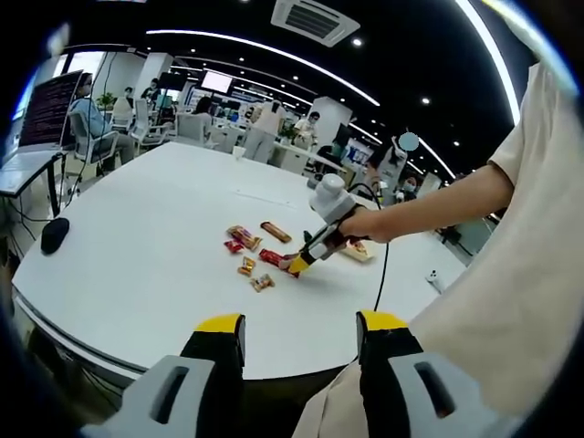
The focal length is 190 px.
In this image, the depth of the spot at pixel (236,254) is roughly 38.6 cm.
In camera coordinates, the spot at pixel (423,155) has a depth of 467.9 cm.
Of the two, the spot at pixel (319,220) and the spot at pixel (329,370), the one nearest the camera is the spot at pixel (329,370).
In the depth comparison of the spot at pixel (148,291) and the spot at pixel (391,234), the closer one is the spot at pixel (148,291).
